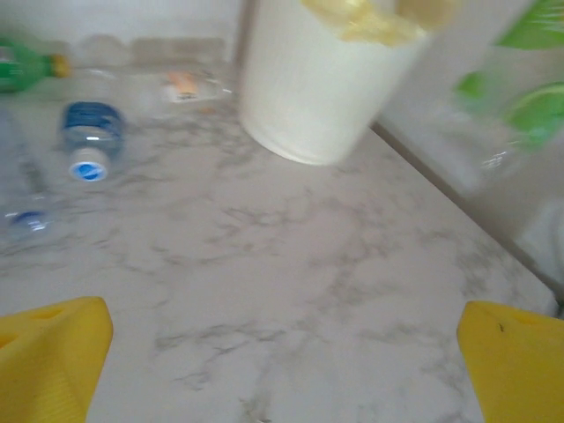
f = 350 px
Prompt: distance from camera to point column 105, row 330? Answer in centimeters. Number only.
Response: 9.4

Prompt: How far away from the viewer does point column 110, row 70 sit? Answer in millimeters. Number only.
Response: 545

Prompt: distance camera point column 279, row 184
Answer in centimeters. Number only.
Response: 50.4

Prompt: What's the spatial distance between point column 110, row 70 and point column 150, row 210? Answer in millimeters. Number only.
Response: 293

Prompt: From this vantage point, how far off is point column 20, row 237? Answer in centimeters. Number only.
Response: 32.7

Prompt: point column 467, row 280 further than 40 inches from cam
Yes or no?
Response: no

